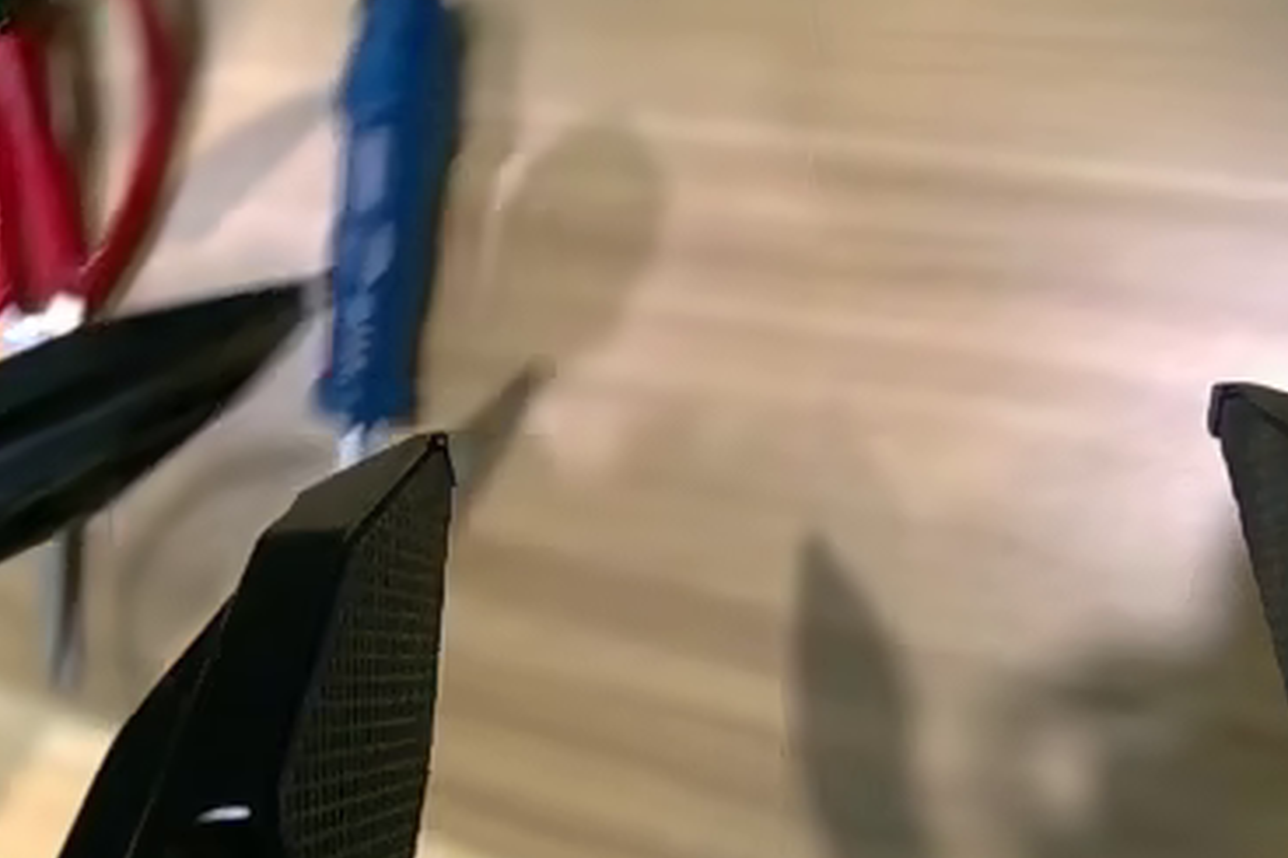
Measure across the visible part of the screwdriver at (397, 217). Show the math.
Actual size ≈ 2.0 cm
Edges: (335, 213), (444, 221)
Size in the image = √((444 − 335)² + (221 − 213)²) = 109 px
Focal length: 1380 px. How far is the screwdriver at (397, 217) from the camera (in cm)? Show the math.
Depth = focal length × actual size ÷ size in the image = 1380 × 2.0 ÷ 109 = 25.3 cm
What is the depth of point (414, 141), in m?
0.26
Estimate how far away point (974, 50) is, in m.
0.24
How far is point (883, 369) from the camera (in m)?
0.23
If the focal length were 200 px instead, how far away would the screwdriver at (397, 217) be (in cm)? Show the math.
Depth = focal length × actual size ÷ size in the image = 200 × 2.0 ÷ 109 = 3.7 cm
